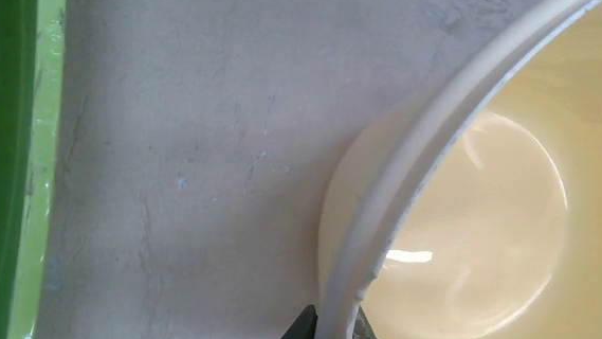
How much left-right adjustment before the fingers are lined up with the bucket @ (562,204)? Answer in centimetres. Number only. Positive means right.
12.1
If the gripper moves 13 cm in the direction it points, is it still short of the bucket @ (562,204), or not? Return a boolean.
False
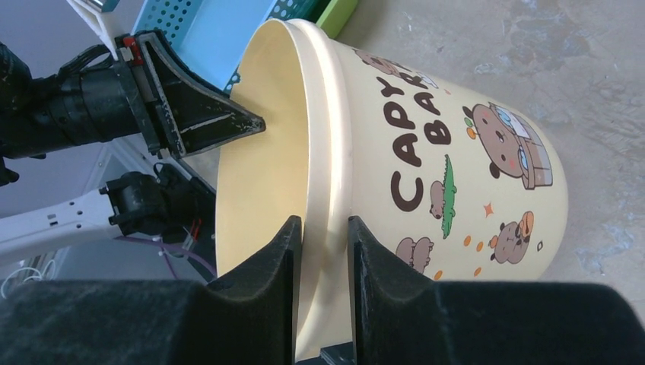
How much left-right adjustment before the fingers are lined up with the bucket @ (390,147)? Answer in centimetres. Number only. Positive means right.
3.4
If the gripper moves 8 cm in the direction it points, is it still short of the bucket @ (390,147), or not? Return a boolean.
False
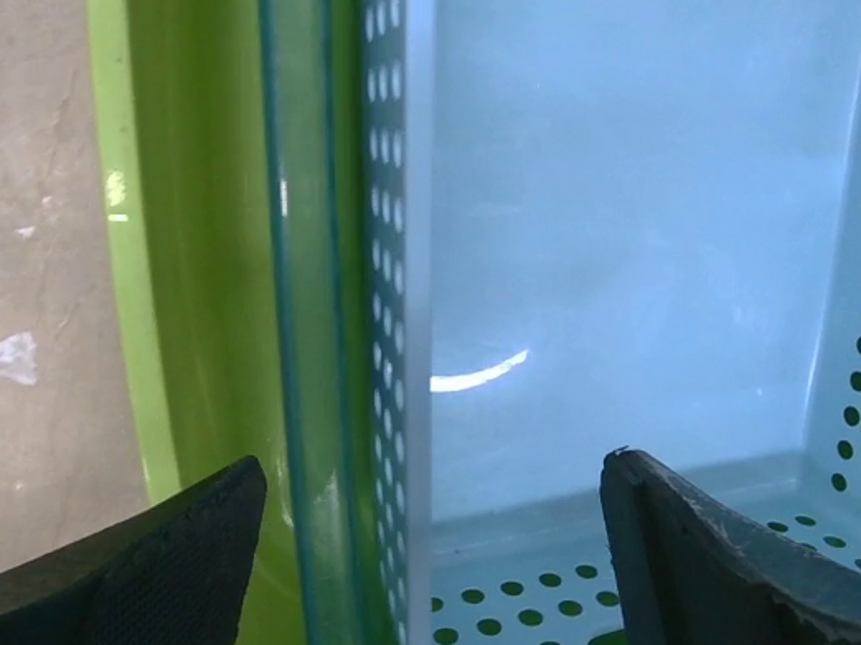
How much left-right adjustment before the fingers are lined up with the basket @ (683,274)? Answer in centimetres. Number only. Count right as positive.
8.4
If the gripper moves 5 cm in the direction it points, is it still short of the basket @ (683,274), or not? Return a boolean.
True
